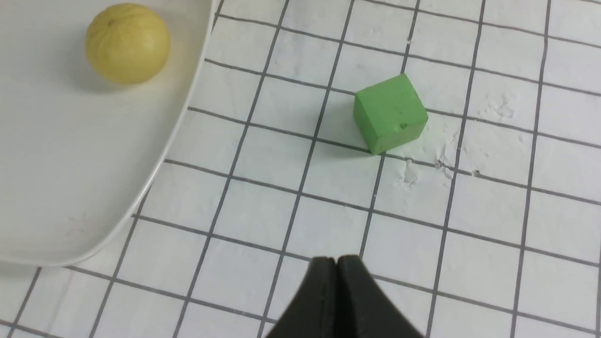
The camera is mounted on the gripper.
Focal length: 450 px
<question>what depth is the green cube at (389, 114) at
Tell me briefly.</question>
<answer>Roughly 27.8 cm from the viewpoint.</answer>
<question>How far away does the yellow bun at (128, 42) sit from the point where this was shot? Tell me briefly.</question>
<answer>29.3 cm, roughly.</answer>
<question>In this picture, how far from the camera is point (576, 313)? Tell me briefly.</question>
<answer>Estimated at 26.8 cm.</answer>
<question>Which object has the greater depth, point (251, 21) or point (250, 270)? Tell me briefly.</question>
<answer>It would be point (251, 21).</answer>
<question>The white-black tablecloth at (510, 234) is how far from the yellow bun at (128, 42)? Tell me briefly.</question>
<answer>About 27.3 cm apart.</answer>
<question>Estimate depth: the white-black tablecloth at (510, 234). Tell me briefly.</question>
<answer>Depth: 28.6 cm.</answer>
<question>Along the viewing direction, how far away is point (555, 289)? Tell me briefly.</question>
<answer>Point (555, 289) sits about 27.3 cm away.</answer>
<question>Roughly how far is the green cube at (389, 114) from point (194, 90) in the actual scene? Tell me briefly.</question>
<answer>Straight line: 13.4 cm.</answer>
